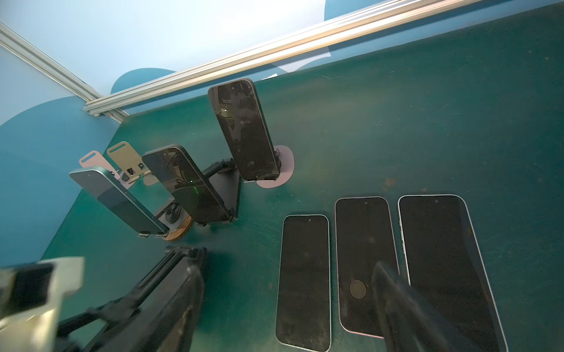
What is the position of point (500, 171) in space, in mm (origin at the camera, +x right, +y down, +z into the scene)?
(270, 12, 245)

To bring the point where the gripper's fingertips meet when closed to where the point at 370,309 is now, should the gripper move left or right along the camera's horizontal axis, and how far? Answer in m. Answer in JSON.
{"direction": "right", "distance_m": 0.101}

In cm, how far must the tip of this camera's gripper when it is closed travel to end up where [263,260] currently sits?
22.8

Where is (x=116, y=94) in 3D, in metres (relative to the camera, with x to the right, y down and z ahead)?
(-0.510, -0.193, 0.601)

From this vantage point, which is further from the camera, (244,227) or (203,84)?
(203,84)

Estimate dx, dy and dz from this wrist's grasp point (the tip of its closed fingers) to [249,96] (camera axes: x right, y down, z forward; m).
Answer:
(-0.042, -0.128, 0.157)

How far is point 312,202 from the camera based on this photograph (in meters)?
0.315

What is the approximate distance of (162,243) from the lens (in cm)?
38.8

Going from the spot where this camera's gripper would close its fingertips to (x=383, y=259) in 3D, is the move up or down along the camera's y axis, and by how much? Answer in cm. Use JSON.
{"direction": "down", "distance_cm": 6.3}

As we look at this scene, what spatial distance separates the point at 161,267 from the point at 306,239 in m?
0.200

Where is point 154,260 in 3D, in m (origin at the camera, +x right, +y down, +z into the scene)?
(-0.246, 0.175, 0.375)

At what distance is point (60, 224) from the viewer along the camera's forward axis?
55.4cm

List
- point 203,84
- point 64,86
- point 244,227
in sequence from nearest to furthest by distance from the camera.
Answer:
point 244,227 < point 203,84 < point 64,86

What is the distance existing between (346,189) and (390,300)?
0.768ft

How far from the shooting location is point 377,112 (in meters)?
0.348

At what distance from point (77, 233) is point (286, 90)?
0.622 metres

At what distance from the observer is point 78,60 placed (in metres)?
0.565

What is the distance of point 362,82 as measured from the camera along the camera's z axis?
39.2 cm

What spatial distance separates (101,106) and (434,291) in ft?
2.992

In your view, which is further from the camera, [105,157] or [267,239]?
[105,157]

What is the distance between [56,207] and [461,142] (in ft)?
3.113

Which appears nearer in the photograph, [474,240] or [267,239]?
[474,240]

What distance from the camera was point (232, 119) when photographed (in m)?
0.274

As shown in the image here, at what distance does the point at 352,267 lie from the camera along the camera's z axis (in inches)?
9.95

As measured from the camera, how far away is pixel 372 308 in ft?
0.747

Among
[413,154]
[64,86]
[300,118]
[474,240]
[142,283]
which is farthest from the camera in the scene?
[64,86]

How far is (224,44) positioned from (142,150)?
36.8 cm
